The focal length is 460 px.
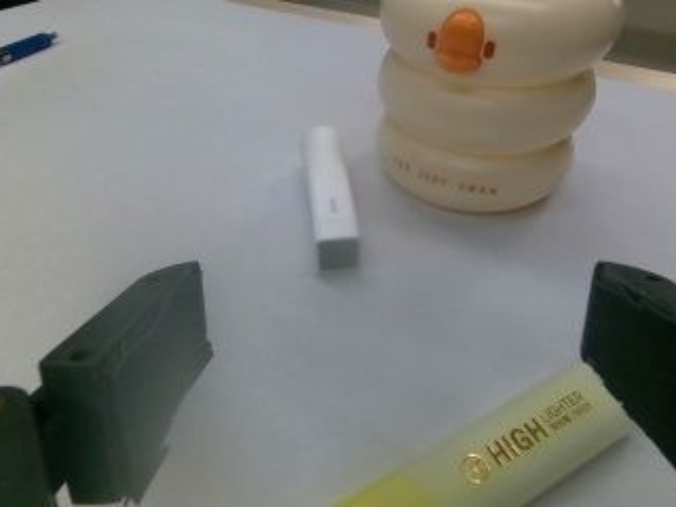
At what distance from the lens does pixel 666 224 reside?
21.8 cm

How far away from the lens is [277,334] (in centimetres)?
17.6

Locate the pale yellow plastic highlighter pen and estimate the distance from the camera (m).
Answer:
(499,448), 0.128 m

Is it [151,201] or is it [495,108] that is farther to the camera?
[151,201]

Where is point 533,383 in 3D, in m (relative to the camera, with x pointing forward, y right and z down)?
(0.157, 0.068, 0.045)

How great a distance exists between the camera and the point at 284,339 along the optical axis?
17.5 centimetres

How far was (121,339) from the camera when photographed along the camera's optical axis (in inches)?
2.67

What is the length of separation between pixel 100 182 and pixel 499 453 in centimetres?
23.7

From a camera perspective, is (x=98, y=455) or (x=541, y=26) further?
(x=541, y=26)

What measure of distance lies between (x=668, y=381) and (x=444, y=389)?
9.1cm

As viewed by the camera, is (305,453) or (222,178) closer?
(305,453)

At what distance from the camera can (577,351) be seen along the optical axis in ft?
0.546

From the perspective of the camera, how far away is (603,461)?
5.38 inches

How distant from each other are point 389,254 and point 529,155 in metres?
0.078

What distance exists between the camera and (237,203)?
0.238m

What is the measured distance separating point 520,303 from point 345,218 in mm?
80

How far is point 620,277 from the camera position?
0.082m

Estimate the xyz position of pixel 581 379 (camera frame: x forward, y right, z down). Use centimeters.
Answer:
(14.3, 7.8, 4.0)
